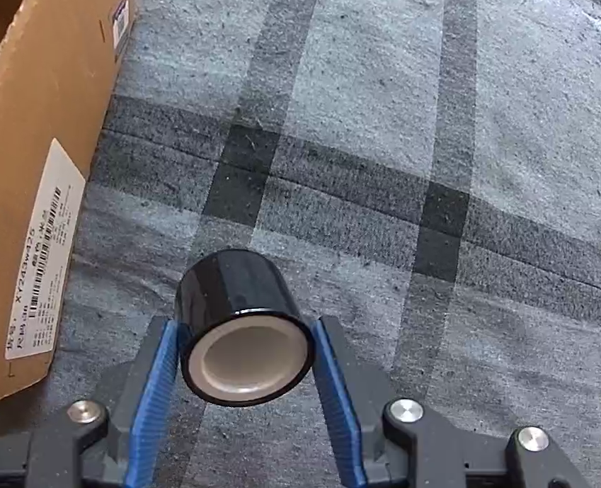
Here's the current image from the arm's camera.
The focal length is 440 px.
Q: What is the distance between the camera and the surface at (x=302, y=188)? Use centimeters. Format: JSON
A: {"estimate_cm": 23.2}
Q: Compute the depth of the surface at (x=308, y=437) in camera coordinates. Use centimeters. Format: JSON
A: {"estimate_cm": 21.4}
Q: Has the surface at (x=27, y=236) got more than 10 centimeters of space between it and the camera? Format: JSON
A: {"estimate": true}
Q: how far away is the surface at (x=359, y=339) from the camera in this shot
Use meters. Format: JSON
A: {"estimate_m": 0.225}
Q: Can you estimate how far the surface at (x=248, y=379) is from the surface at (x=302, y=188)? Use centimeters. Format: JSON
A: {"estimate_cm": 13.3}
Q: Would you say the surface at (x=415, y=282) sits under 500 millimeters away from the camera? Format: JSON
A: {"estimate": true}
